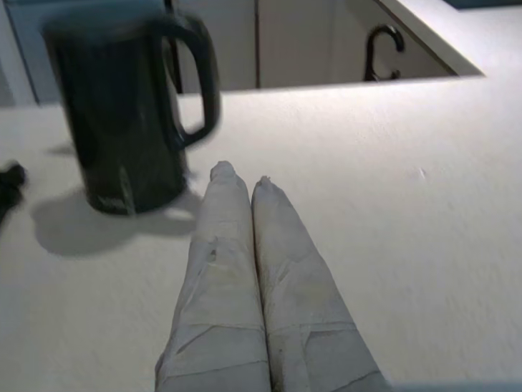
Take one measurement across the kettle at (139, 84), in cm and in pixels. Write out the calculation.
True size ≈ 23.2 cm
Endpoints: (118, 5), (171, 201)
Size in pixels = √((171 − 118)² + (201 − 5)²) = 203 px
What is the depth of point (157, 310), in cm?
45.3
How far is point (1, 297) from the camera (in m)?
0.485
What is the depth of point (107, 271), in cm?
50.2
